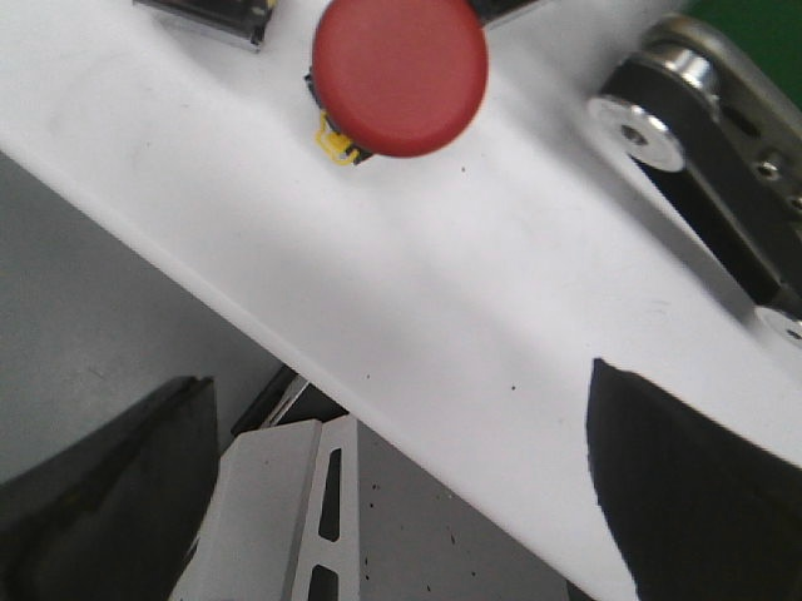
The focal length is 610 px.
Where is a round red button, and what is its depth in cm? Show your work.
Pixel: (399, 65)
Edge pixels: (312, 78), (486, 78)
Apparent size = 486 - 312 = 174 px
True size: about 3.8 cm
Distance from the camera = focal length * true size / apparent size = 610 * 3.8 / 174 = 13.3 cm
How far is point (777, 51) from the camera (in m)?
0.145
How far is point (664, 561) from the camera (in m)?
0.085
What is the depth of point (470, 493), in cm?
23.0
